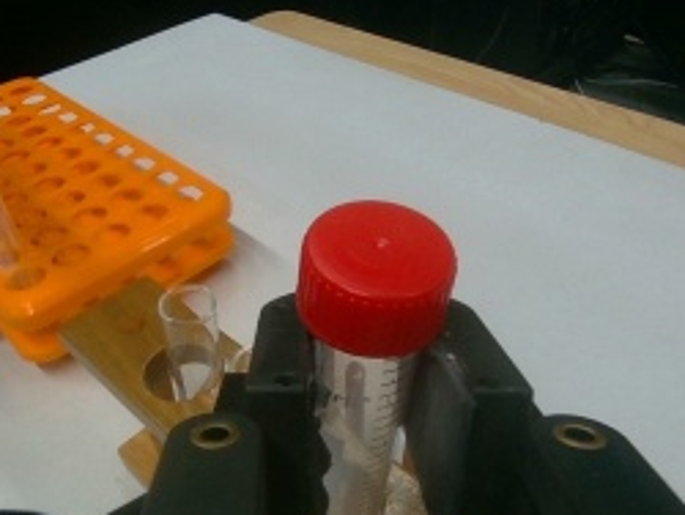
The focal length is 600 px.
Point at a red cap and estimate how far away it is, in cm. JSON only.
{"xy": [379, 261], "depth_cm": 6.7}
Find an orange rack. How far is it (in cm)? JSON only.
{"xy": [116, 212], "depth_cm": 30.1}
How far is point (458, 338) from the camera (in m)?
0.082
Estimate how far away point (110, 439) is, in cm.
25.8
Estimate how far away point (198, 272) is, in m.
0.313
